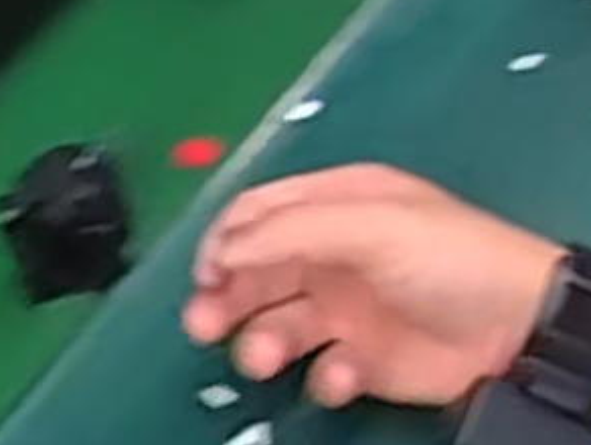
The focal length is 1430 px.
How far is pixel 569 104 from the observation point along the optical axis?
0.656 metres

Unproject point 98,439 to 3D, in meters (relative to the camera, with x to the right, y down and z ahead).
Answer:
(-0.079, 0.087, 0.583)

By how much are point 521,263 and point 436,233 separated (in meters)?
0.033

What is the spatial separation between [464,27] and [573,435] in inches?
9.26

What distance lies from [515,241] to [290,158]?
15.6cm

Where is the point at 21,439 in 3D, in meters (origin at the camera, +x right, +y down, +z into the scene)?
(-0.108, 0.085, 0.572)

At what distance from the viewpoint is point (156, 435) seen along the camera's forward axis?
590 millimetres

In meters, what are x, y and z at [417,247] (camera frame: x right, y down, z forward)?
(0.044, 0.009, 0.510)

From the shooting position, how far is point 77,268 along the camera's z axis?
0.634m

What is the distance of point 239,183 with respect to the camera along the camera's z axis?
0.635 meters

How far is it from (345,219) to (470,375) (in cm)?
7.5

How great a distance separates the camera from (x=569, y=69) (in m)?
0.660

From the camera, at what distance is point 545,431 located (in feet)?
1.649

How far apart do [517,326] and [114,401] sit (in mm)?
174

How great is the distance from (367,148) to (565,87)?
97mm

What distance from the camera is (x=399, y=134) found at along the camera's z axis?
658mm

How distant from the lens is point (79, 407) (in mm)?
584

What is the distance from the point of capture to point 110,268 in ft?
2.088
